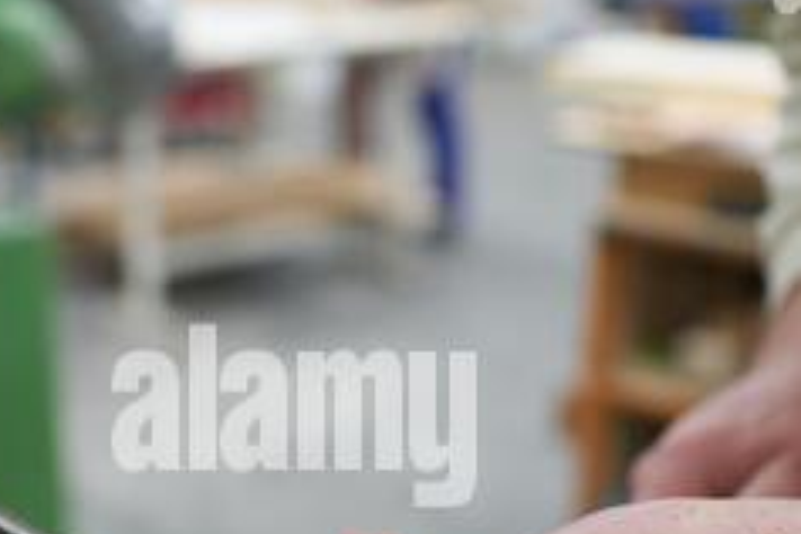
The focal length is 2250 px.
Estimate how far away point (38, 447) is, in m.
3.921
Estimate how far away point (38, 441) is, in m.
3.915
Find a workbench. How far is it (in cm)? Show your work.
Pixel: (664, 234)
Edge pixels: (616, 498), (684, 38)
Apparent span = √((684 - 616)² + (498 - 38)²) = 465 px
Actual span ≈ 85.5 cm
Distance = focal length × actual span / apparent span = 2250 × 85.5 / 465 = 413.7 cm
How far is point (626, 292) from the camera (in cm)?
426.3
